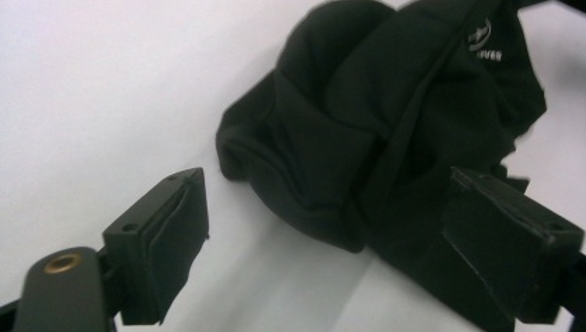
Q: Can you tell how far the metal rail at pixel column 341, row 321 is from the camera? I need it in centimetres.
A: I can't see the metal rail here.
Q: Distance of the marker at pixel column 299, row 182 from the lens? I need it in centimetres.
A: This image doesn't seem to have a marker in it.
Q: Any garment in view? (yes/no)
A: yes
